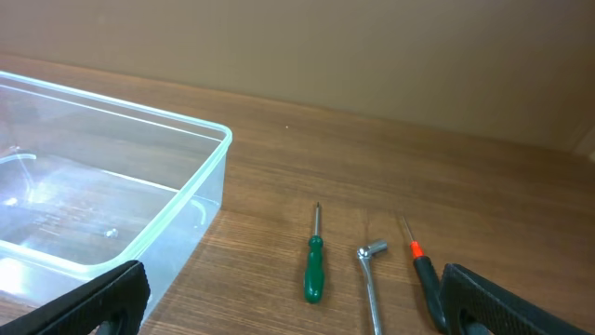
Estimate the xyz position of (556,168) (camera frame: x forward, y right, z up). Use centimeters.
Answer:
(55.3, 48.4, -0.5)

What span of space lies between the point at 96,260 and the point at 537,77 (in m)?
0.733

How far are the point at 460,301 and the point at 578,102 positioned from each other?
0.710 m

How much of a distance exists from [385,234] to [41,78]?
665 millimetres

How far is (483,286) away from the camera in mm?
75

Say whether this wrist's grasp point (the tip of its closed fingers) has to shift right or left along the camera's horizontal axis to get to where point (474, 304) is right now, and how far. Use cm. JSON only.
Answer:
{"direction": "right", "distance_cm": 4.7}

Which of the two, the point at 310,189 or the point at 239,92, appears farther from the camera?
the point at 239,92

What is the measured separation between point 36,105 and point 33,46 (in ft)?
1.439

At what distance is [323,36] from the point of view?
1.807 ft

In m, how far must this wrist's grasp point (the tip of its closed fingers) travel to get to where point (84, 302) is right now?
0.055

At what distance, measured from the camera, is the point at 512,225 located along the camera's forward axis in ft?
1.308

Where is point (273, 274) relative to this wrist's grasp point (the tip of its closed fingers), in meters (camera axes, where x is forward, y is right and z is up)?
(0.194, -0.020, -0.068)

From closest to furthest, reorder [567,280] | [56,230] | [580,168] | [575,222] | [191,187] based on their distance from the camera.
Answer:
[191,187] < [56,230] < [567,280] < [575,222] < [580,168]

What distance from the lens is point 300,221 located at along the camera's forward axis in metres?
0.350

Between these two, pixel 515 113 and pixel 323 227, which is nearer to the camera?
pixel 323 227

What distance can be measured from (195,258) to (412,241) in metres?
0.239

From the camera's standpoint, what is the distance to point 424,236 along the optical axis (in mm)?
358

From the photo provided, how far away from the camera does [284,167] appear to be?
0.436 m

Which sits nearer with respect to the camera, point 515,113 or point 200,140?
point 200,140

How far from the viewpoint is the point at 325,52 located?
567 millimetres

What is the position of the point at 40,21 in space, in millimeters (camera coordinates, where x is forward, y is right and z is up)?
(591, -502, 285)

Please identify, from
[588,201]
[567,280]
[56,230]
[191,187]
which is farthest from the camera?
[588,201]

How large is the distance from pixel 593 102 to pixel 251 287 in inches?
27.93

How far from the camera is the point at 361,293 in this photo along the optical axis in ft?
0.931

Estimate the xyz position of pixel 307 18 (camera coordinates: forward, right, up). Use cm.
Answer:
(53.6, 2.2, 26.4)

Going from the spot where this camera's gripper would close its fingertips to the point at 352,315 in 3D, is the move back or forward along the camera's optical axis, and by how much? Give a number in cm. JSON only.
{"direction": "forward", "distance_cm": 17.0}

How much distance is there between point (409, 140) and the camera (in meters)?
0.563
